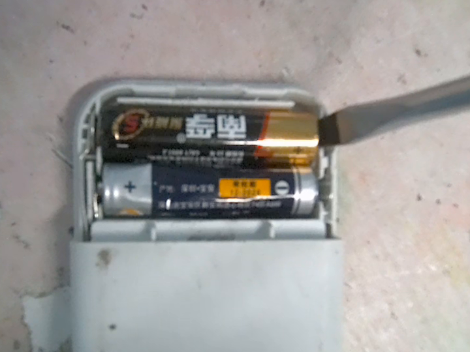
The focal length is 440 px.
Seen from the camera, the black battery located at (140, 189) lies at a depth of 9cm.
